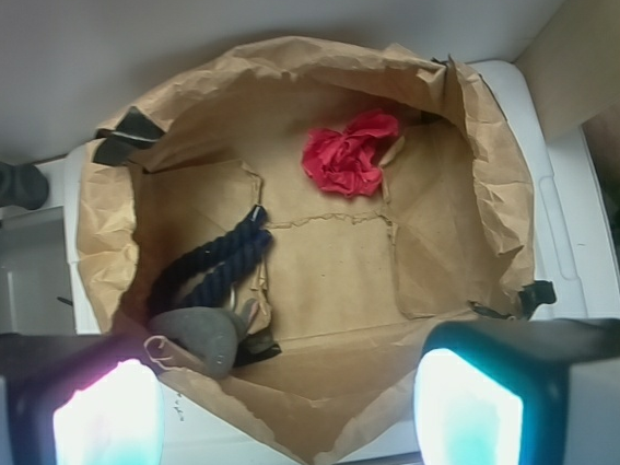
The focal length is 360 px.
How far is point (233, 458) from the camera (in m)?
0.273
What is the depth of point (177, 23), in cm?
20.9
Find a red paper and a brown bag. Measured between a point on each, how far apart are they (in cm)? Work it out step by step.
Red paper: pixel (338, 158), depth ~ 25.8 cm
Brown bag: pixel (360, 274), depth ~ 28.1 cm
Offset across the image ~ 8.8 cm
Depth offset = 28.1 - 25.8 = 2.3 cm
Distance = sqrt(offset across the image**2 + depth offset**2) = sqrt(8.8**2 + 2.3**2) = 9.1 cm
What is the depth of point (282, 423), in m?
0.164
